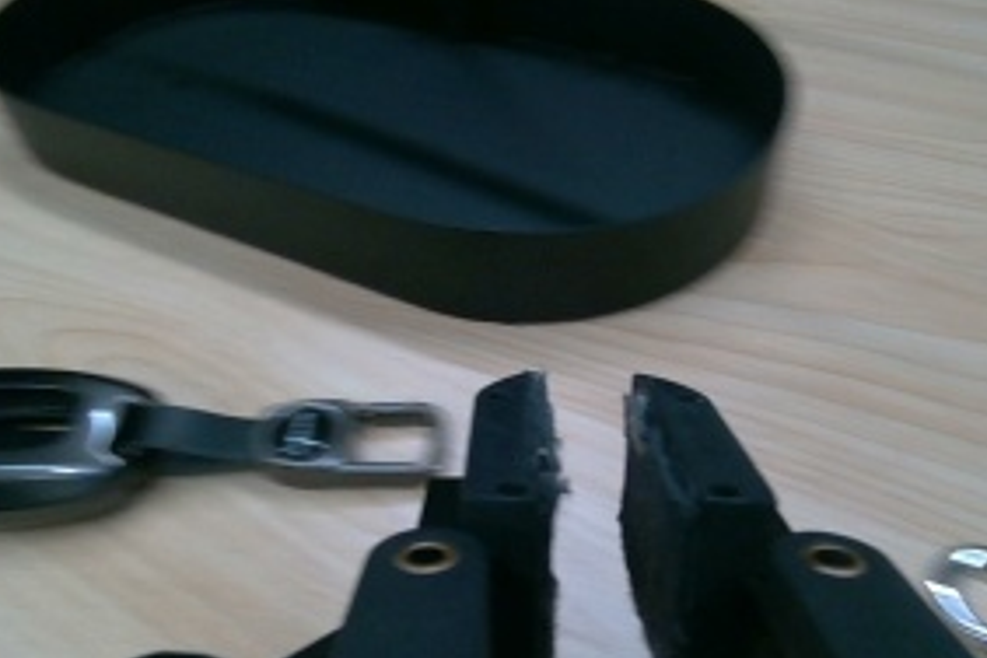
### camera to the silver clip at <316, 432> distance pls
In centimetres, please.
17.4 cm

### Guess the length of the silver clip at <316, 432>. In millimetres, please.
41 mm

